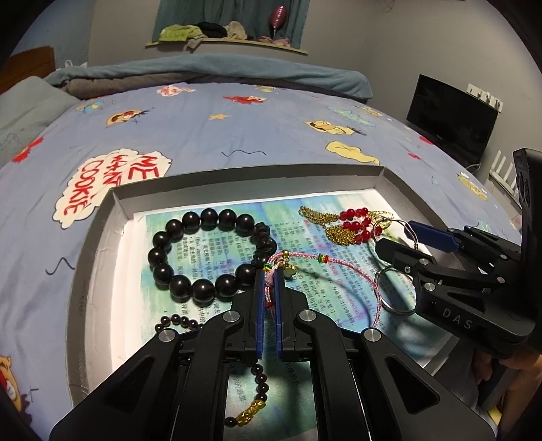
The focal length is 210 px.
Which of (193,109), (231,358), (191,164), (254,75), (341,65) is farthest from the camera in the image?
(341,65)

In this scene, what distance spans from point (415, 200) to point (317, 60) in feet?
7.639

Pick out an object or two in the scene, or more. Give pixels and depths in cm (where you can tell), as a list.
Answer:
- pink braided cord bracelet (352, 275)
- gold figure charm (252, 407)
- shallow grey cardboard tray (102, 244): 11.4 cm

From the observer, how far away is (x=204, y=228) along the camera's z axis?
161 millimetres

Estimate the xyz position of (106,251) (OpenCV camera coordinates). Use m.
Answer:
(-0.120, 0.020, 0.117)

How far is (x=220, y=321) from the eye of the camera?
0.234 feet

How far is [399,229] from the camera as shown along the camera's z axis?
0.620ft

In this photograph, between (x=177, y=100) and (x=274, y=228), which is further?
(x=177, y=100)

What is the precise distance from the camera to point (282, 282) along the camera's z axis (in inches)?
4.08

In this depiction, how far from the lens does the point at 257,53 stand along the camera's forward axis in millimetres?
1565

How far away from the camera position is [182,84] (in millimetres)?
671

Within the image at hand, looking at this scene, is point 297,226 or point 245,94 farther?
point 245,94

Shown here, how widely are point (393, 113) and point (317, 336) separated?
2.081 meters

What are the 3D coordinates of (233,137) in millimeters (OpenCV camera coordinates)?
(-58, -135, 303)

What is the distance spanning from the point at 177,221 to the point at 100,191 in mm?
121

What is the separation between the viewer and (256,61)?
31.16 inches

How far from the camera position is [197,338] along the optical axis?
6.2cm

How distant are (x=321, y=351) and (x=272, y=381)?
0.057m
